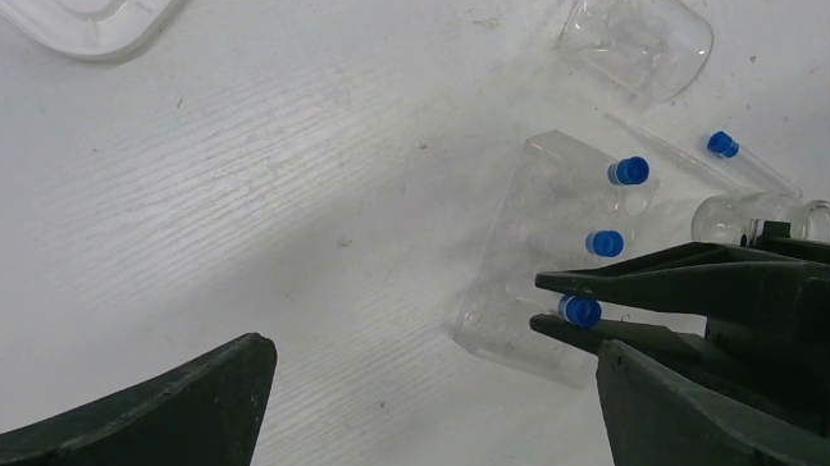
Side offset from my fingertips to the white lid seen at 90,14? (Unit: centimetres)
left by 16.8 cm
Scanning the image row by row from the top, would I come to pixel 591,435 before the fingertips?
no
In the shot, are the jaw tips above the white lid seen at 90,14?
no
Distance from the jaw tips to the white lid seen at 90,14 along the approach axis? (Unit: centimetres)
18.1 cm
